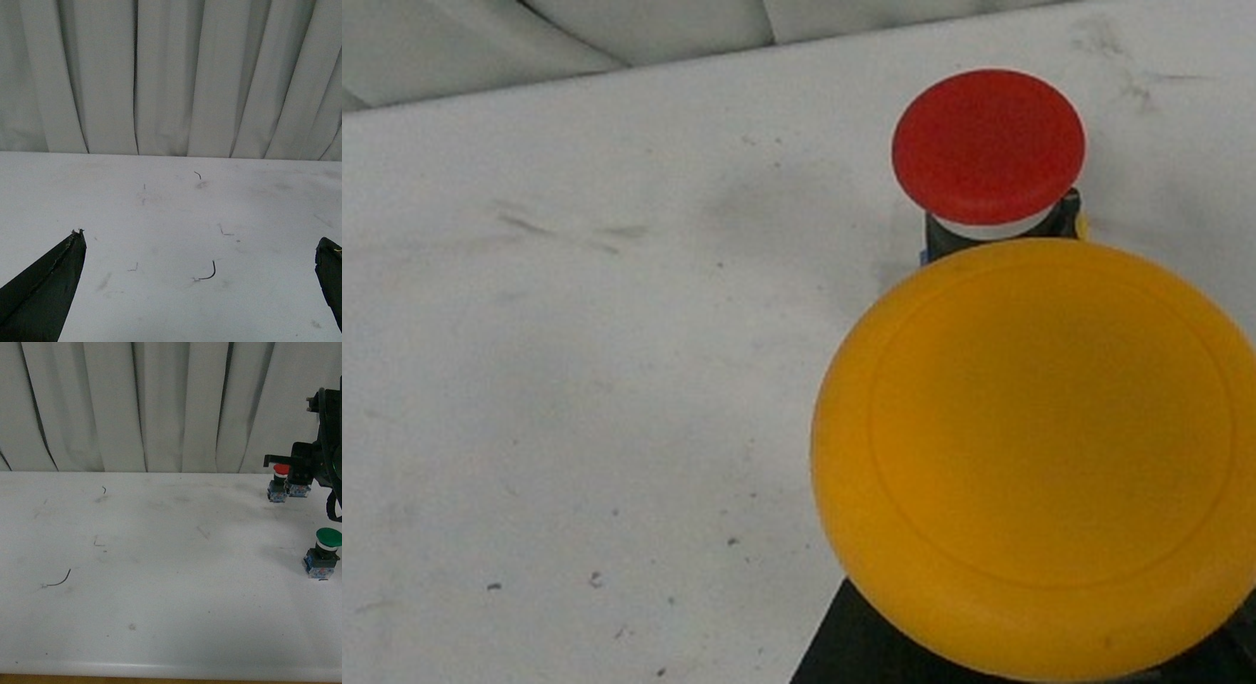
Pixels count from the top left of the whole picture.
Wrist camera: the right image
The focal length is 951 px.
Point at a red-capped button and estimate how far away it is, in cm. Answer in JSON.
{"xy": [990, 147], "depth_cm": 18.5}
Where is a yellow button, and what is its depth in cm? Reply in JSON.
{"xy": [1055, 458], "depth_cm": 7.1}
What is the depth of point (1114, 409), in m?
0.073
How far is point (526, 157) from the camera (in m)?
0.298
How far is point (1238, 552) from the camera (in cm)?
6.9
